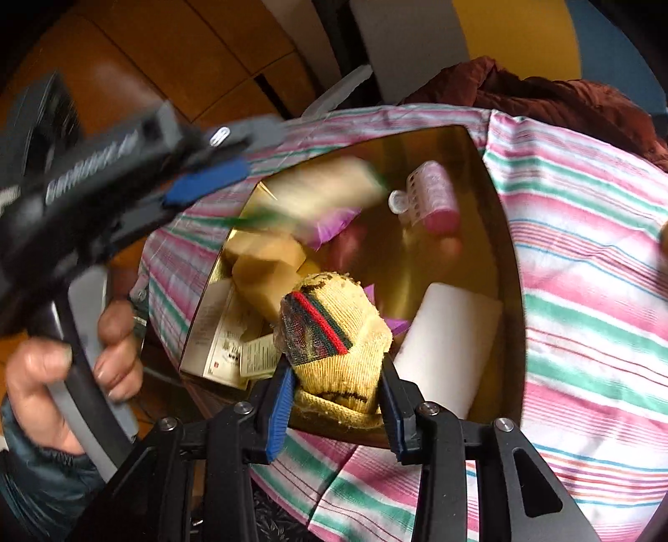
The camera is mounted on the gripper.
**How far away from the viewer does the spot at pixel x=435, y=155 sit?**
23.7 cm

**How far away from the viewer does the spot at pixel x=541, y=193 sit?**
18.0 cm

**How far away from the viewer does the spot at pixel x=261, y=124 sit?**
10.1 cm

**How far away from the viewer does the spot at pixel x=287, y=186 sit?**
32.3 cm

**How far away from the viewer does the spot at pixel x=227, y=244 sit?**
27.2 cm

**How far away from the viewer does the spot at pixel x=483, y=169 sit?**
16.6 cm

